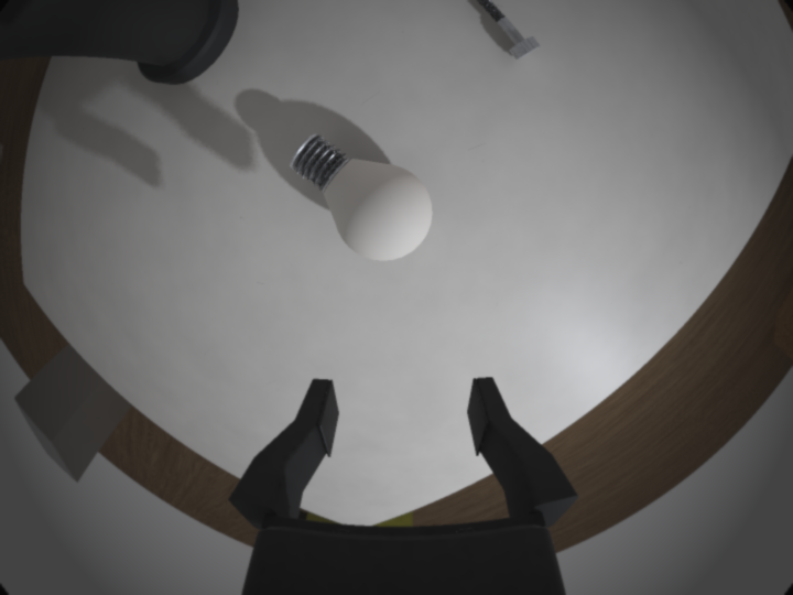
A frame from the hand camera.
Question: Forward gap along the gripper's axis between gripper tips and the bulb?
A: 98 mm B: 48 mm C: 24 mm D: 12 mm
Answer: B

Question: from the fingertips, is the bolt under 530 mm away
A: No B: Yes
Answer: B

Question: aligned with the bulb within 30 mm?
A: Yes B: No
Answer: B

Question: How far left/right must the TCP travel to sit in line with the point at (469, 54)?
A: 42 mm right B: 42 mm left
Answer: A

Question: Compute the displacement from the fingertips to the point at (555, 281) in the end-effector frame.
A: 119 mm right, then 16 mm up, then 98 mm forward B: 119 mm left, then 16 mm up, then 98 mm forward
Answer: A

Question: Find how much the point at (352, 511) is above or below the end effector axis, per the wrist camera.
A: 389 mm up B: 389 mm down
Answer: B

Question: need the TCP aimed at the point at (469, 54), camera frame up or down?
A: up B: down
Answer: A

